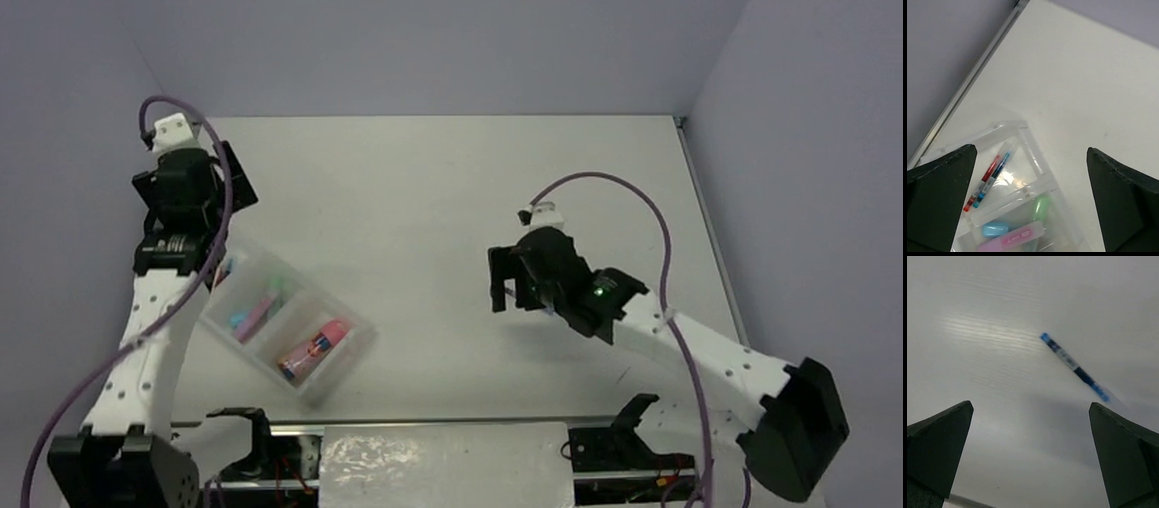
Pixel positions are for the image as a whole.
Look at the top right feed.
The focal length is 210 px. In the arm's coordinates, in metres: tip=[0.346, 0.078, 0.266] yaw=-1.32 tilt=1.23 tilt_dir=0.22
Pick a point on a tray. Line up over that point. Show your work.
Tray: at (1008, 126)
Where the gripper would land: (1023, 182)
Error right in the picture ~ -0.030 m
Error up in the picture ~ 0.084 m
Picture right, in the arm's axes = (cos(yaw), sin(yaw)) = (cos(-1.32), sin(-1.32)) = (0.248, -0.969)
Picture up, in the arm's axes = (-sin(yaw), cos(yaw)) = (0.969, 0.248)
Move = error right * picture right + error up * picture up = -0.030 * (0.248, -0.969) + 0.084 * (0.969, 0.248) = (0.074, 0.050) m
New position = tip + move = (0.346, 0.078) + (0.074, 0.050) = (0.420, 0.128) m
Distance to move = sqrt(0.074**2 + 0.050**2) = 0.089 m
Lined up to begin with (within 0.02 m)? 0.089 >= 0.02, so no
